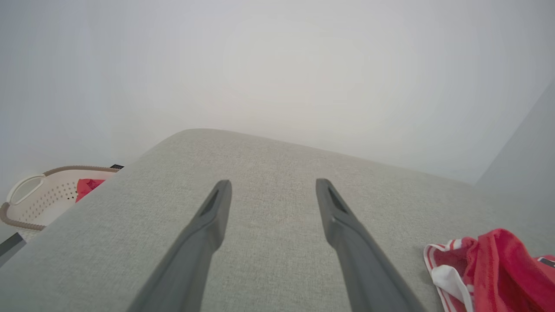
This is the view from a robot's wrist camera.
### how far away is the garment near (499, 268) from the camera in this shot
19.9 cm

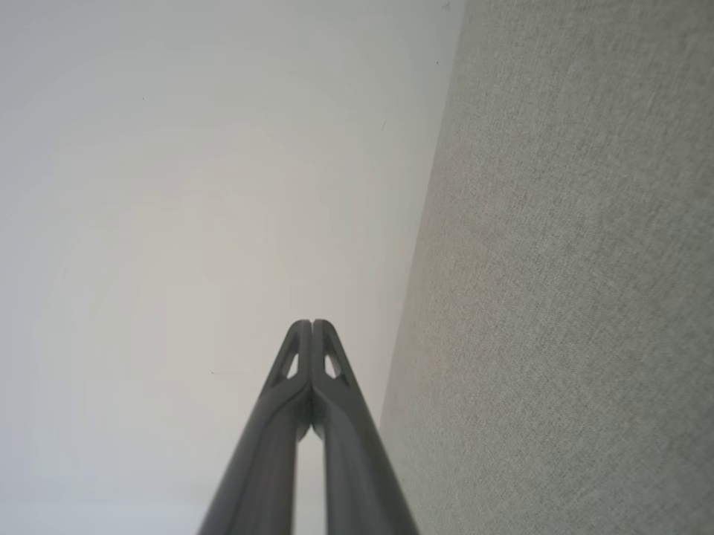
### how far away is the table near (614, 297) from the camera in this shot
15.9 cm

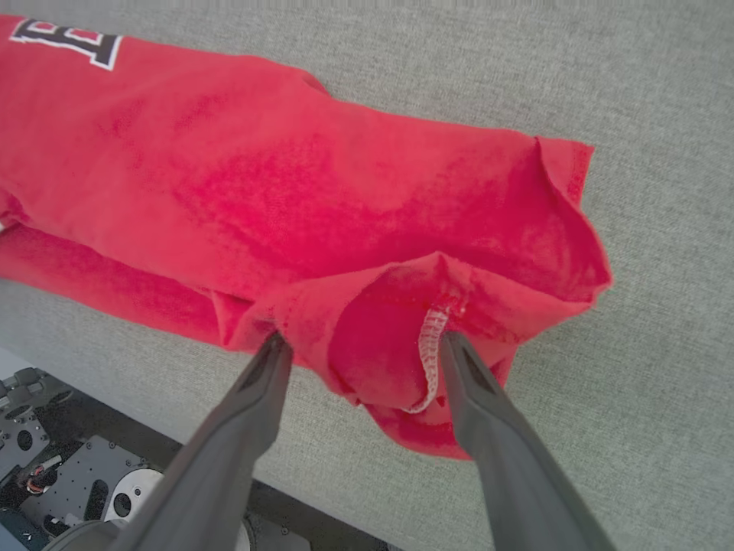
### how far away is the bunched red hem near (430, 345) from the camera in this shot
11.2 cm

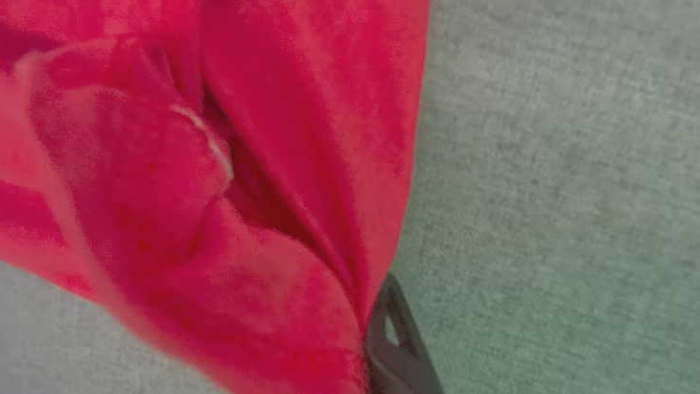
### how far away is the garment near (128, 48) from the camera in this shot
9.3 cm

